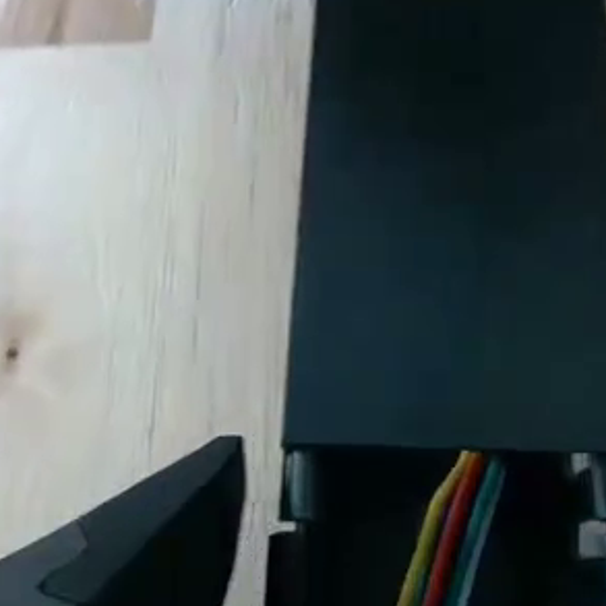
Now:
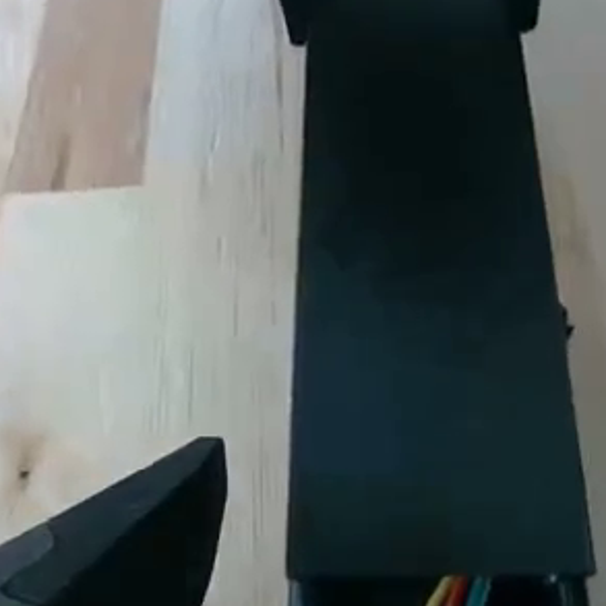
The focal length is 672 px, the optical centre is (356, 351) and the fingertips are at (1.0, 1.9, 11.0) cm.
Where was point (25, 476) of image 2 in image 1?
[14, 357]
